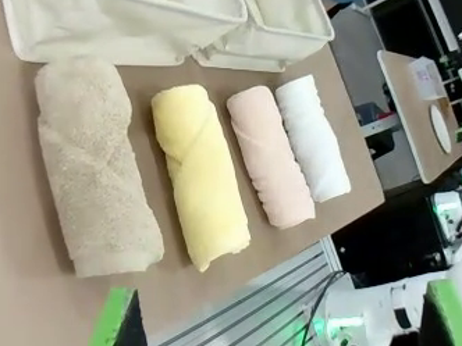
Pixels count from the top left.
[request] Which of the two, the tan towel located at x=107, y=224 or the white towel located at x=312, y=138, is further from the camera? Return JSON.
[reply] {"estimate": "white towel"}
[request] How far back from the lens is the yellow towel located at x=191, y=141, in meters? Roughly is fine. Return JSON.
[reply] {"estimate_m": 0.58}
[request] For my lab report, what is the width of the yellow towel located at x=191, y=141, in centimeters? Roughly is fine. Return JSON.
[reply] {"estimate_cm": 7}
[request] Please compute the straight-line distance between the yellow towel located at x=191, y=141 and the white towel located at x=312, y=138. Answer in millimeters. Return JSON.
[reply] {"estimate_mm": 326}
